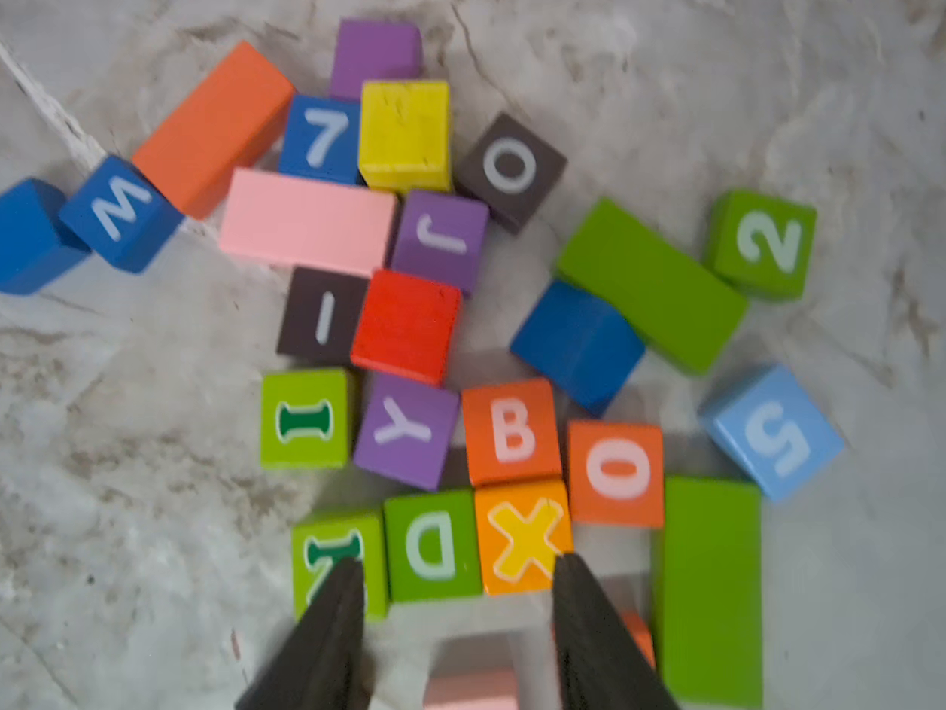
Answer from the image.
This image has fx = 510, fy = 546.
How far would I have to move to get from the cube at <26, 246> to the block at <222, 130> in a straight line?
0.080 m

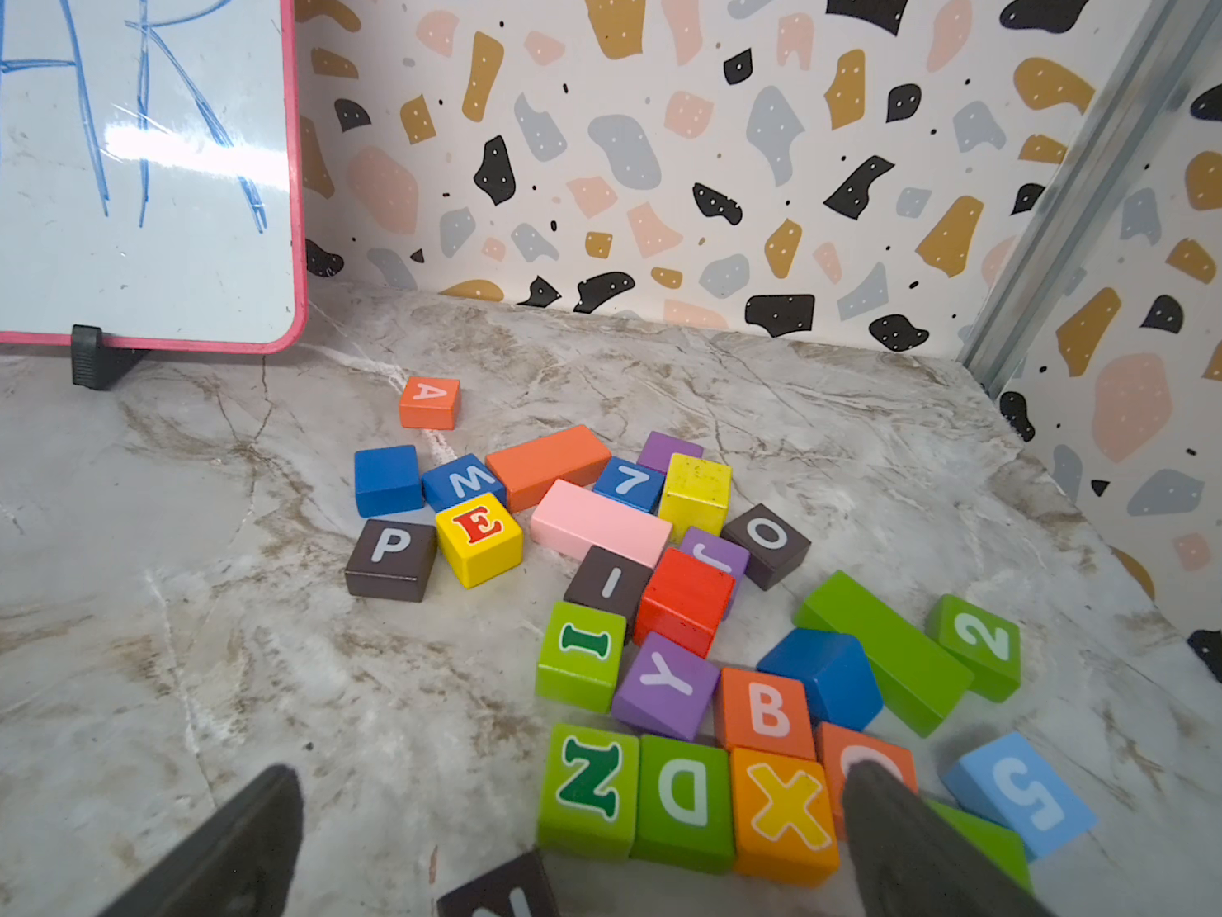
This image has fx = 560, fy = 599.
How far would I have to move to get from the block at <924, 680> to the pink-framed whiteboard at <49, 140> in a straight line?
0.482 m

